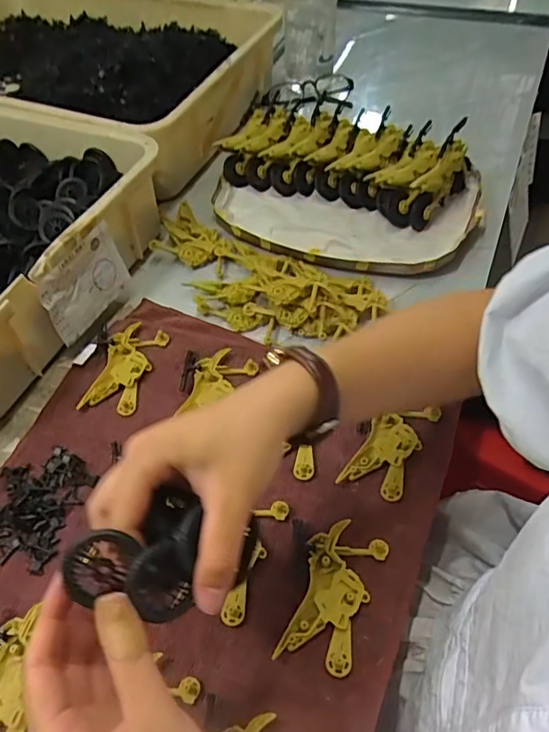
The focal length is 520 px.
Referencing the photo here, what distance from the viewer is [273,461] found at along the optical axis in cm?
25.2

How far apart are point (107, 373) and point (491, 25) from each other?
0.855 m

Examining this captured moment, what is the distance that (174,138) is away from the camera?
59.8cm

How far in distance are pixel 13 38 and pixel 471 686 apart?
3.440 feet

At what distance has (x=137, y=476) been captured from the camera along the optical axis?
0.794 ft

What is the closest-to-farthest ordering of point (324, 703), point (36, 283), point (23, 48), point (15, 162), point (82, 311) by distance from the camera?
point (324, 703) < point (36, 283) < point (82, 311) < point (15, 162) < point (23, 48)

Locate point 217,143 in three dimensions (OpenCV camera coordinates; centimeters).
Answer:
(-7.1, -26.5, 66.2)

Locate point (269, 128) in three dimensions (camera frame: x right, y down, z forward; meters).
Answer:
(-0.009, -0.288, 0.679)

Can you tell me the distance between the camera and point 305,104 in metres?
0.820

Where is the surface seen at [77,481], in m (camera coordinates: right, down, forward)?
(-0.162, 0.096, 0.408)

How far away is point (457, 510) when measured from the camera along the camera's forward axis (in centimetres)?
50.6

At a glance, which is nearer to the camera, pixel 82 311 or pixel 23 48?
pixel 82 311

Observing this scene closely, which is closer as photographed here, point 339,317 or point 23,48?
point 339,317

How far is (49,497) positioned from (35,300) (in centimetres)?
17.1

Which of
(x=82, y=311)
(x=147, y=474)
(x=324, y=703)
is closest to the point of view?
(x=147, y=474)

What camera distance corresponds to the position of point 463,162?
620mm

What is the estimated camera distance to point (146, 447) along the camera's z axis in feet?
0.803

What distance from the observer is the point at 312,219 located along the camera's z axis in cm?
63.6

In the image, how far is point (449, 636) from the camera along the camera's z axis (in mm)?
334

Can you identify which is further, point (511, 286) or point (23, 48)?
point (23, 48)

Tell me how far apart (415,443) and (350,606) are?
144mm

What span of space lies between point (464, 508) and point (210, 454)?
35.8 centimetres

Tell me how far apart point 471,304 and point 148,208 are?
0.378m
